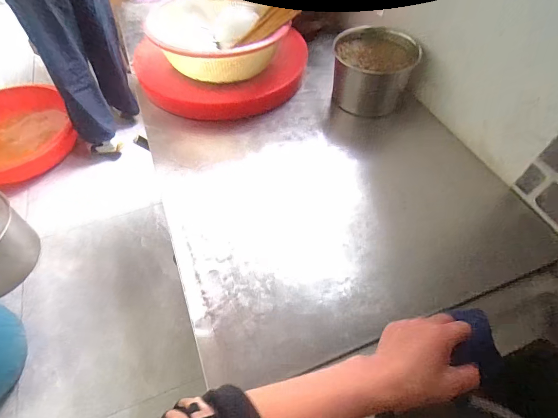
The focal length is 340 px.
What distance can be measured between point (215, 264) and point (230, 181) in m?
0.184

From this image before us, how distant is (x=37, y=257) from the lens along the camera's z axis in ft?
4.528

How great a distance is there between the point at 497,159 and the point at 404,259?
27.4 cm

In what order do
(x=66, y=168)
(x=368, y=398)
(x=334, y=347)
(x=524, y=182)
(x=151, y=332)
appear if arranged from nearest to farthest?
(x=368, y=398), (x=334, y=347), (x=524, y=182), (x=151, y=332), (x=66, y=168)

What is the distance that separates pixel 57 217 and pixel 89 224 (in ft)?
0.589

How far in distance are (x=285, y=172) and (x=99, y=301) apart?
1032 mm

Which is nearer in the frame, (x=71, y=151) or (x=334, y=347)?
(x=334, y=347)

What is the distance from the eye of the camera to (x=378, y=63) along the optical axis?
702 mm

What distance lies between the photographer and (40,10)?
1266 mm

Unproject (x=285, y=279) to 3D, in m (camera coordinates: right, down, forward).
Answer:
(0.010, 0.108, 0.517)

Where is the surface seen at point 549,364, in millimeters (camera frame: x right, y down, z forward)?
(403, 232, 500)

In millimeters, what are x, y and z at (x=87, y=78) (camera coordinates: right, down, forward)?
(-841, -573, 1477)

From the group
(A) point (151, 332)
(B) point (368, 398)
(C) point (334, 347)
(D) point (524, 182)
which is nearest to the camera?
(B) point (368, 398)

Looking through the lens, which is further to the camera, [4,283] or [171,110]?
[4,283]

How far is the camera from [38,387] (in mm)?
1115

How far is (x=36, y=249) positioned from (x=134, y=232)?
1.321 ft

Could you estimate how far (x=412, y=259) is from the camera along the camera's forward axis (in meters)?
0.553

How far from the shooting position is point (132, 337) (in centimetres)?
120.1

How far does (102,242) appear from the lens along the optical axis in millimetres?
1402

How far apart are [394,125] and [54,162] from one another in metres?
1.631

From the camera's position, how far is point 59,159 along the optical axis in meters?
1.645

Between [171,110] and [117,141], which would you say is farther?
[117,141]

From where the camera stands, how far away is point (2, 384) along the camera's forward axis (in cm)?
101.1
